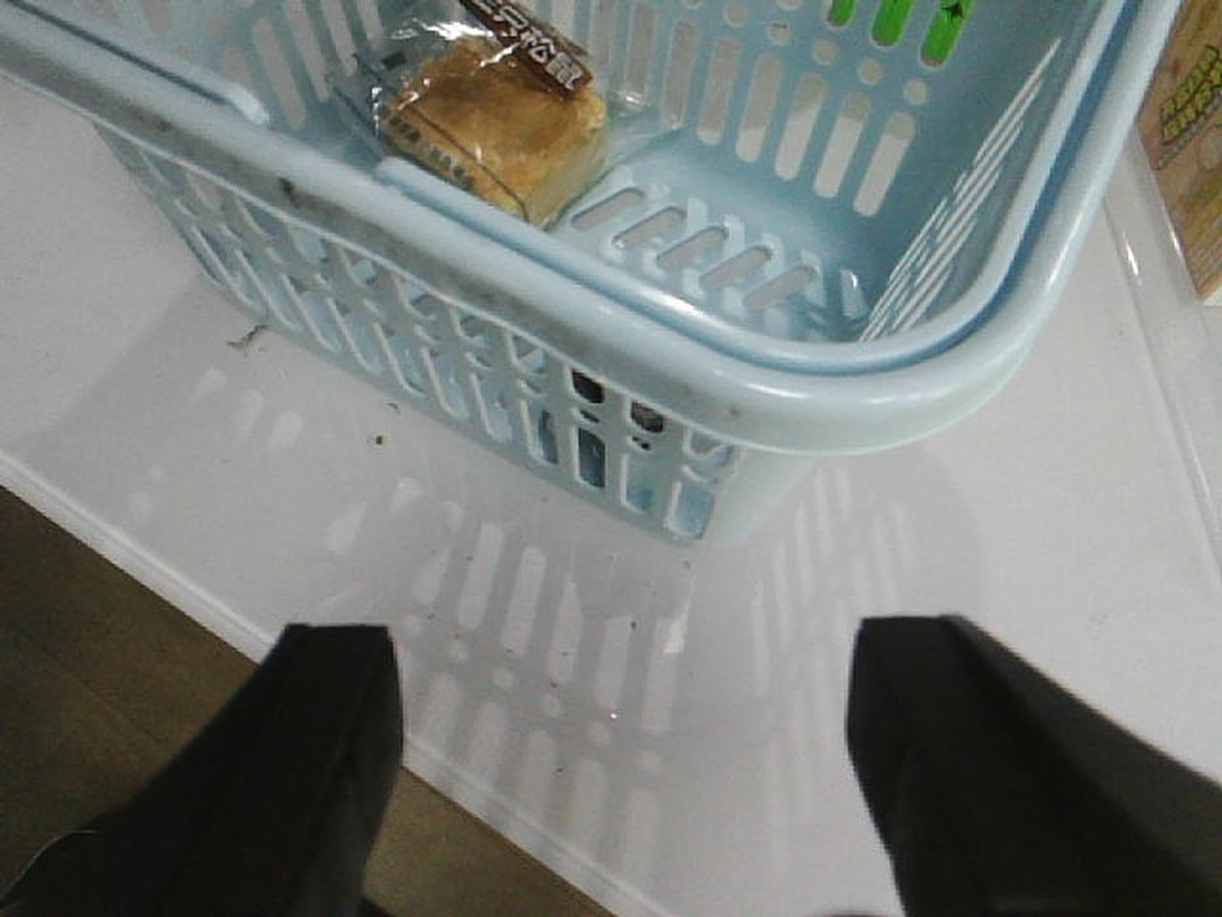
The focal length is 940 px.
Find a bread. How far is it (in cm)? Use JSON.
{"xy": [478, 119], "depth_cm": 38.2}
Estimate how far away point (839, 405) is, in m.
0.184
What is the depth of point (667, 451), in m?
0.275
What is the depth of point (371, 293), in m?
0.293
